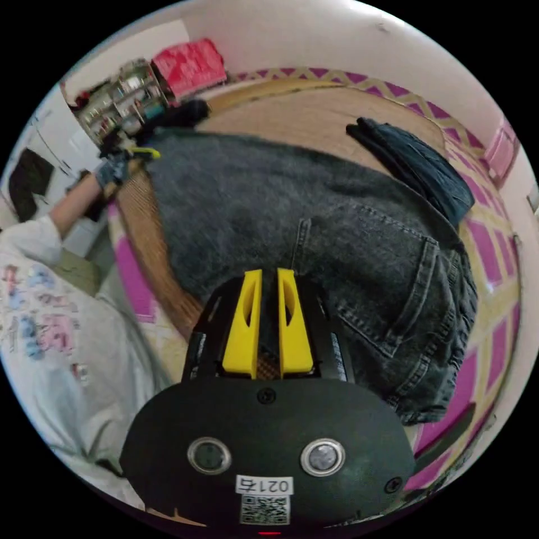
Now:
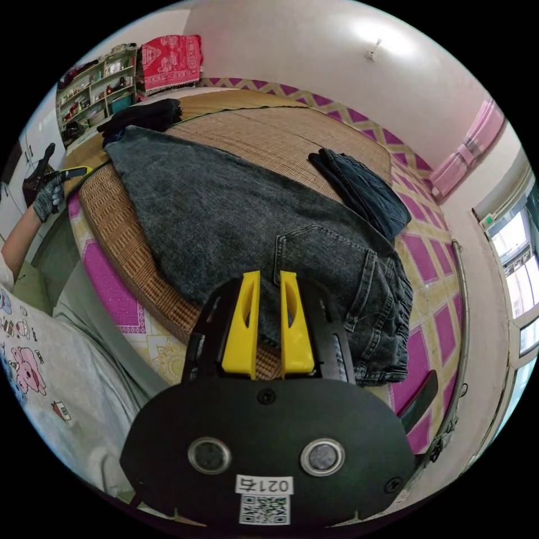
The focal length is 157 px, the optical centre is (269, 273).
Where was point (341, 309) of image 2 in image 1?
[381, 322]
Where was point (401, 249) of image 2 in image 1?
[466, 239]
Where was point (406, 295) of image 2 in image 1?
[470, 305]
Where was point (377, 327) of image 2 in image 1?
[427, 353]
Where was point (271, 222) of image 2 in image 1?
[295, 203]
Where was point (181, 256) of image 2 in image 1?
[186, 247]
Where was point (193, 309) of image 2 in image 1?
[197, 304]
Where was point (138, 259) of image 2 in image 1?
[156, 252]
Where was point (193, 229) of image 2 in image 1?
[205, 218]
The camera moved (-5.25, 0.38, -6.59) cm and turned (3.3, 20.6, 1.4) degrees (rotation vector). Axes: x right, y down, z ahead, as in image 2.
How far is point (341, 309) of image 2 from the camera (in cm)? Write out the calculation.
In image 1: (381, 322)
Lens distortion: too large to triangulate
Depth by eye: about 24.8 cm
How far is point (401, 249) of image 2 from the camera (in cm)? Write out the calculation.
In image 1: (466, 239)
Lens distortion: too large to triangulate
Depth by eye: about 40.3 cm
